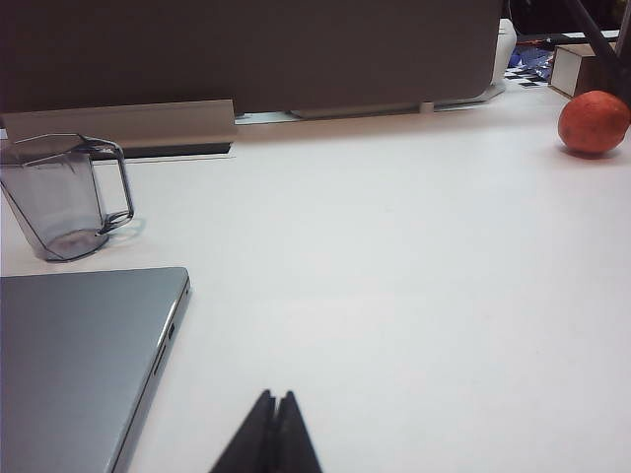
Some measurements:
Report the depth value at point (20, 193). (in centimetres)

38.7 centimetres, roughly.

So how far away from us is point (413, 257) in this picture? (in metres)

About 0.398 metres from the camera.

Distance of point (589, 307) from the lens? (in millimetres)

329 millimetres.

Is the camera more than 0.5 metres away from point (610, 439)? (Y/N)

N

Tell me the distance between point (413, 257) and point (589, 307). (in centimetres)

Close to 13.7 centimetres.

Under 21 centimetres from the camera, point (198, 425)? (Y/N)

N

